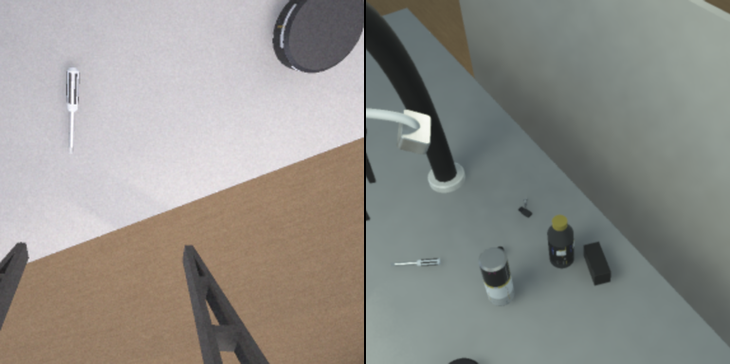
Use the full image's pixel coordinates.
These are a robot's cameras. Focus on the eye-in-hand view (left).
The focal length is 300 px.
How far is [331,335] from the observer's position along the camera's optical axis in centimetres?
229.7

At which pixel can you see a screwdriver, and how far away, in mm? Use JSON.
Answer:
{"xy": [71, 101], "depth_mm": 361}

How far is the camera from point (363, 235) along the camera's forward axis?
6.219ft

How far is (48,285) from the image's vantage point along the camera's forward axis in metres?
1.685

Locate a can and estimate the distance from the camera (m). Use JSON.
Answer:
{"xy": [320, 27], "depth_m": 0.364}

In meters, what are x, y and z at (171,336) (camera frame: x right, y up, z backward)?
(-0.083, -1.071, -2.060)

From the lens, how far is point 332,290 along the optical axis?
6.820 feet

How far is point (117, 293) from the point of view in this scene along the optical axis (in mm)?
1801

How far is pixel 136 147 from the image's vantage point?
418mm

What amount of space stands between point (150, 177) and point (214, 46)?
0.183 m

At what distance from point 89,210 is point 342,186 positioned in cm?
157.1

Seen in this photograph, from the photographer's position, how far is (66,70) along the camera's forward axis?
0.359 meters

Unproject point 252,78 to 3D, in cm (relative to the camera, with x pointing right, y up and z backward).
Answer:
(8.2, 12.7, -40.9)

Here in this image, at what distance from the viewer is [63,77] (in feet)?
1.184

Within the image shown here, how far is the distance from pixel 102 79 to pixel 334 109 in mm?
305

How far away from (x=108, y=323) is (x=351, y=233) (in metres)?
1.549
